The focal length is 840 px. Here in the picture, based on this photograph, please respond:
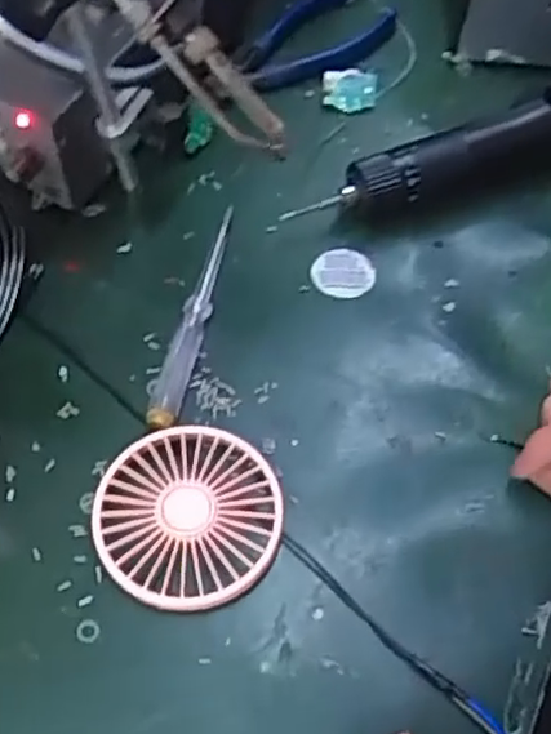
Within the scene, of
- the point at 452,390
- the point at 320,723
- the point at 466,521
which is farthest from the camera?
the point at 452,390

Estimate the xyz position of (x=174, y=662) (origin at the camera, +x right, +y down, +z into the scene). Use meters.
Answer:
(-0.045, 0.132, 0.364)

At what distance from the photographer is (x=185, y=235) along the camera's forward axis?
1.595 feet

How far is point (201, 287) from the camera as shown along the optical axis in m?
0.456

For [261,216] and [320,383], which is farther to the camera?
[261,216]

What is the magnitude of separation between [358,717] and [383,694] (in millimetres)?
15

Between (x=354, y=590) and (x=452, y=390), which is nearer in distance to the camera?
(x=354, y=590)

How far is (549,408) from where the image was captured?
0.389 metres

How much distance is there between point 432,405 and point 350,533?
83 mm

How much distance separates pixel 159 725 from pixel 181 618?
48mm

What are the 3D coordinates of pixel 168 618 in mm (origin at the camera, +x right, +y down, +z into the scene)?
(-49, 115, 374)

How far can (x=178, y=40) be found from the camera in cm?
35.7

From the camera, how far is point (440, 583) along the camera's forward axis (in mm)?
383

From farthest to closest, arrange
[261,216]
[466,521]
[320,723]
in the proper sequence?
[261,216] → [466,521] → [320,723]

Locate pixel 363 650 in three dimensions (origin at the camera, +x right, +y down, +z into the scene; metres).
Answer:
(0.040, 0.128, 0.367)

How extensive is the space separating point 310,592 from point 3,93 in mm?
293

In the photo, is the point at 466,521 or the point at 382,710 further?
the point at 466,521

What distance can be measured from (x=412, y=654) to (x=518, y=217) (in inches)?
10.45

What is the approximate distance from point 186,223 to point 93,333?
8.6 centimetres

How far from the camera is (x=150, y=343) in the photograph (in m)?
0.448

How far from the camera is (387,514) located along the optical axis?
0.400m

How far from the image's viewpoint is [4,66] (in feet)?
1.446

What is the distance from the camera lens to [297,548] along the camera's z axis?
39.0 cm
